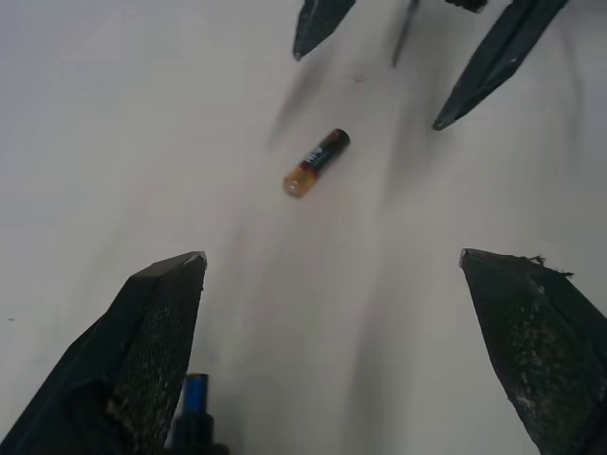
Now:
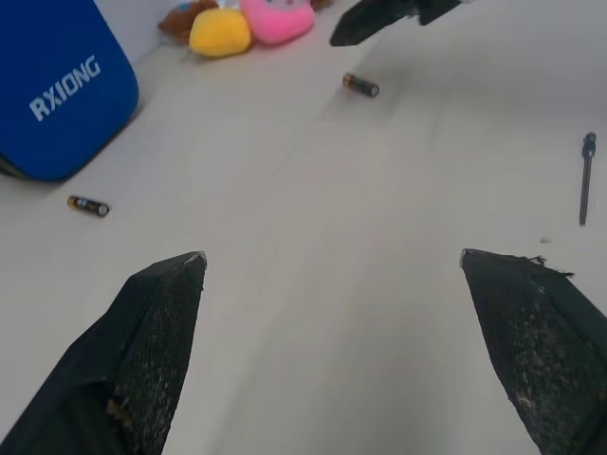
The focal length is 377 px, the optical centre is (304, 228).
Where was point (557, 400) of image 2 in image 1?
on the gripper
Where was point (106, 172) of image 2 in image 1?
out of view
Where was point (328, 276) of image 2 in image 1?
[137, 109]
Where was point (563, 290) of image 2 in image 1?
on the gripper
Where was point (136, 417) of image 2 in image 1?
on the gripper
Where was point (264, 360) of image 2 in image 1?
[52, 188]
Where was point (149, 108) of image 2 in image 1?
out of view
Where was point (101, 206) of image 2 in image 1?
out of view
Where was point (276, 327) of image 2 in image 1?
[71, 158]
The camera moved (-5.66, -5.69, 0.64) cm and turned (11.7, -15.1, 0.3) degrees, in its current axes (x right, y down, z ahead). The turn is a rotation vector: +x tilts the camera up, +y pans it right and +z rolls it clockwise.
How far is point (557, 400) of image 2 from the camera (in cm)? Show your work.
In image 1: it moves with the camera, so can't triangulate
Estimated depth ≈ 6.6 cm
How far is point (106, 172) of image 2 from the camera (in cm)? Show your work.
In image 1: out of view, so can't triangulate
Estimated depth ≈ 41.1 cm
